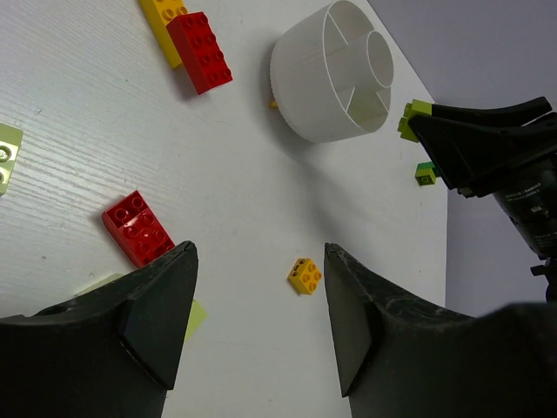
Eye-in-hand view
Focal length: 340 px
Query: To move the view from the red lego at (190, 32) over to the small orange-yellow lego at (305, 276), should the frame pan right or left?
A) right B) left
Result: A
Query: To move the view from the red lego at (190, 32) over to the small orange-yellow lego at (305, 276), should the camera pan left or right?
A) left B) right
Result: B
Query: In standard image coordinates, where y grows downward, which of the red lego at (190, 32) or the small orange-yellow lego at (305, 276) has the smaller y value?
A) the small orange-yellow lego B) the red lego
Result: B
